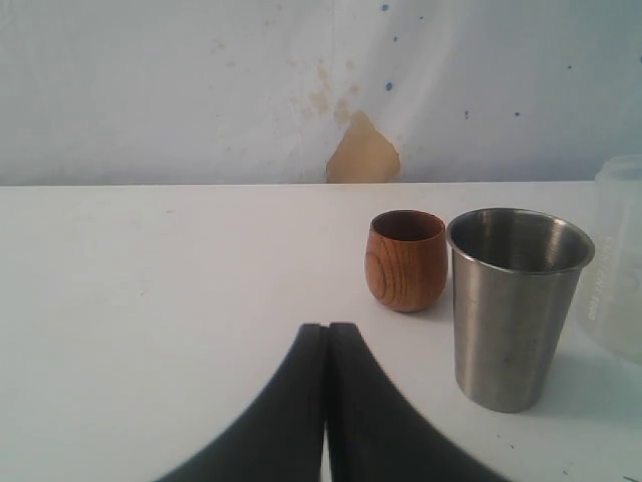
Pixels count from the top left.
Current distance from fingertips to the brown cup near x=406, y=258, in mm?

About 293 millimeters.

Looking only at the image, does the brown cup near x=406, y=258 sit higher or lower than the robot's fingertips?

Higher.

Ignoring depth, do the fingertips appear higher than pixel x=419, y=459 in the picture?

Yes.

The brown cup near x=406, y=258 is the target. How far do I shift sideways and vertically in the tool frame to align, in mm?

70 millimeters right; 100 millimeters down.

